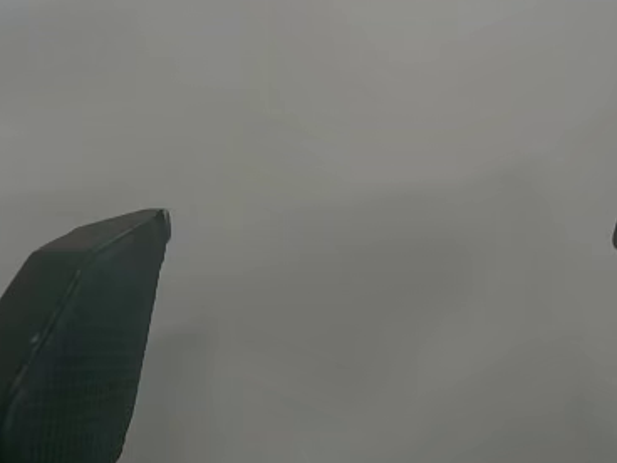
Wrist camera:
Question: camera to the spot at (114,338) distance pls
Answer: Roughly 8.0 cm.

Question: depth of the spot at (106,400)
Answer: Roughly 7.7 cm.

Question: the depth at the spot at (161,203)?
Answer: Roughly 11.0 cm.

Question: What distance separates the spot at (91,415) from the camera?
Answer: Roughly 7.3 cm.

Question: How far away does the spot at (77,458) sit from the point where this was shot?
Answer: Roughly 7.0 cm.

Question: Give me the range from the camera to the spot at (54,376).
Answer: Roughly 6.6 cm.

